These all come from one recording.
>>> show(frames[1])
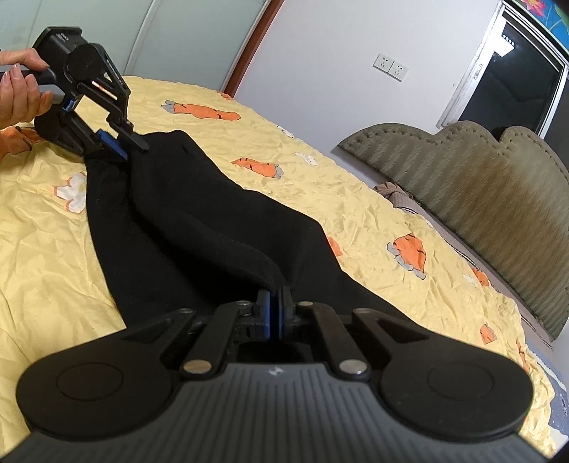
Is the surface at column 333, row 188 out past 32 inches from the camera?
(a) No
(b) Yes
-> a
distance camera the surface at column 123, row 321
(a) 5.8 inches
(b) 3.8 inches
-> a
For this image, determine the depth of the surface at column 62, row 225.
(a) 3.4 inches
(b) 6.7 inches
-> b
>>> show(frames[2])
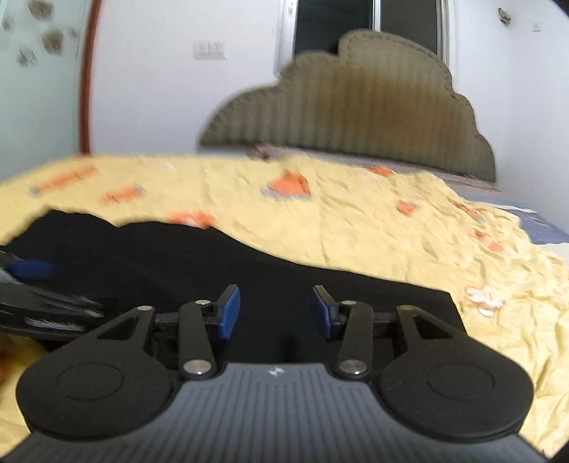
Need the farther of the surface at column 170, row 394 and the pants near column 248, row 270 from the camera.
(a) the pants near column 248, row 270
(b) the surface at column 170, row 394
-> a
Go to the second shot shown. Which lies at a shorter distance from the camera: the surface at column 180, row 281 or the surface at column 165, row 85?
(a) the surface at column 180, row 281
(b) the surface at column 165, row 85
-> a
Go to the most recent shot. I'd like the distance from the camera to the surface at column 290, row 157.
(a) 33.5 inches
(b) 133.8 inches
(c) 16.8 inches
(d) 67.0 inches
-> a
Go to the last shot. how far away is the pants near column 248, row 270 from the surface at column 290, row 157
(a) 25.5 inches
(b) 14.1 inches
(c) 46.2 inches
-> a
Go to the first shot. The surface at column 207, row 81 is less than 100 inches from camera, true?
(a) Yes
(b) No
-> a
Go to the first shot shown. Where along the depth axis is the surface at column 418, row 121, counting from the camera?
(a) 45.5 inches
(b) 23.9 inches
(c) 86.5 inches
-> a
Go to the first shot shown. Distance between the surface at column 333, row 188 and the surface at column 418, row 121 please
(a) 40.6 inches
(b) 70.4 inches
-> a
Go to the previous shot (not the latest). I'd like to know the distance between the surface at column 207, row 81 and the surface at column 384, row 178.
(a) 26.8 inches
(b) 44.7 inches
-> b
